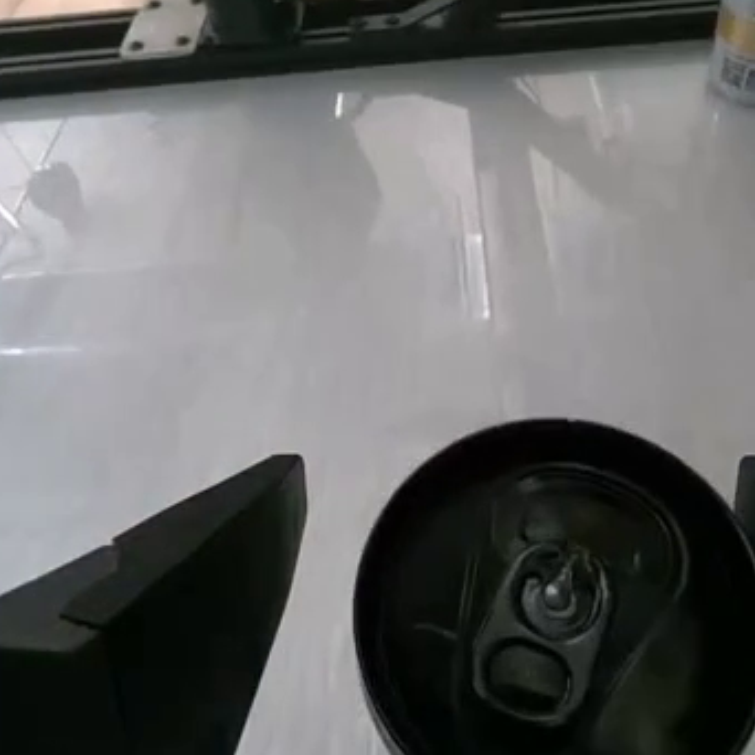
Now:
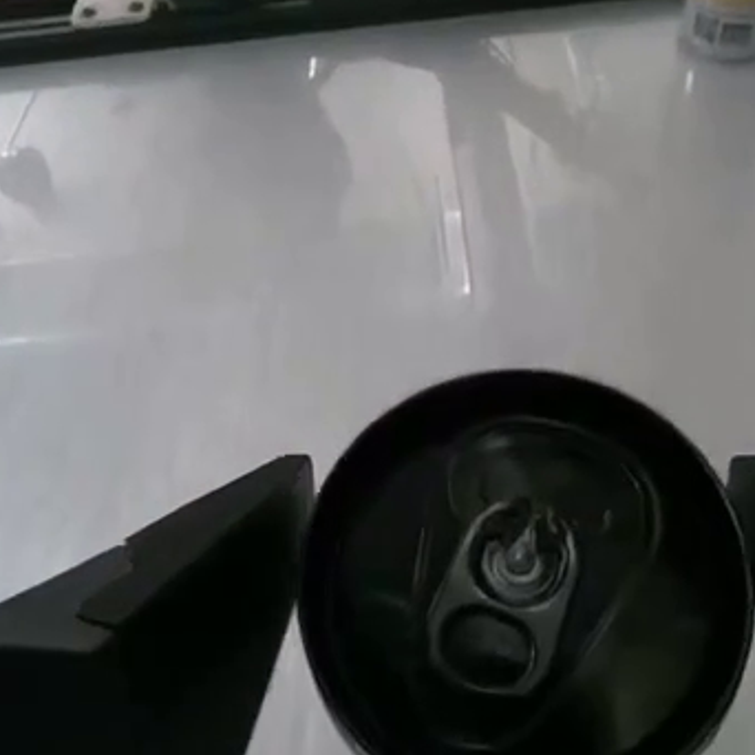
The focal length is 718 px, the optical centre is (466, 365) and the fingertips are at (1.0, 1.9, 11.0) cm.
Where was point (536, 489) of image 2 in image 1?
[572, 532]
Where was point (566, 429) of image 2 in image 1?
[599, 475]
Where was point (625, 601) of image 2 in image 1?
[655, 635]
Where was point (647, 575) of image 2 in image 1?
[675, 611]
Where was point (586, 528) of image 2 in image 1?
[617, 568]
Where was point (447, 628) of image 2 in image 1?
[489, 658]
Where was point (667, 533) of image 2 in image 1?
[692, 573]
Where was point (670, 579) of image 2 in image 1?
[690, 620]
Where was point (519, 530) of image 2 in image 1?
[557, 569]
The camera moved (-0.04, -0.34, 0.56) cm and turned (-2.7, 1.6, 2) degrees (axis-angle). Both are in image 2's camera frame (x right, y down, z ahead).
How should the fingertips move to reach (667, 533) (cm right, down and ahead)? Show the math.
Match in image 1: (692, 573)
Lens distortion: small
Without the rotation = (692, 573) rotated by (2.7, -1.6, -2) degrees = (674, 528)
Parallax in x = 674 − 667 = 7 px, too small to triangulate
Depth ≈ 9.7 cm
Right of the camera = (x − centre x) × depth ÷ focal length = (667 − 466) × 9.7 ÷ 718 = 2.7 cm
Down from the camera = (y − centre y) × depth ÷ focal length = (533 − 365) × 9.7 ÷ 718 = 2.3 cm
Offset = (right, down, depth) − fingertips = (2.7, 2.3, 9.7) − (1.0, 1.9, 11.0) = (1.7, 0.4, -1.3) cm
If I closed now, would that point be between the fingertips? yes
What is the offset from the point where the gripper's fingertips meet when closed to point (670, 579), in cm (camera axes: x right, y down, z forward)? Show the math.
Match in image 1: (690, 620)
Lens distortion: small
Without the rotation = (690, 620) rotated by (2.7, -1.6, -2) degrees = (673, 573)
Parallax in y = 573 − 579 = -6 px, too small to triangulate
Depth ≈ 9.4 cm
Right of the camera = (x − centre x) × depth ÷ focal length = (670 − 466) × 9.4 ÷ 718 = 2.7 cm
Down from the camera = (y − centre y) × depth ÷ focal length = (579 − 365) × 9.4 ÷ 718 = 2.8 cm
Offset = (right, down, depth) − fingertips = (2.7, 2.8, 9.4) − (1.0, 1.9, 11.0) = (1.7, 0.9, -1.6) cm
If I closed now, would that point be between the fingertips? yes
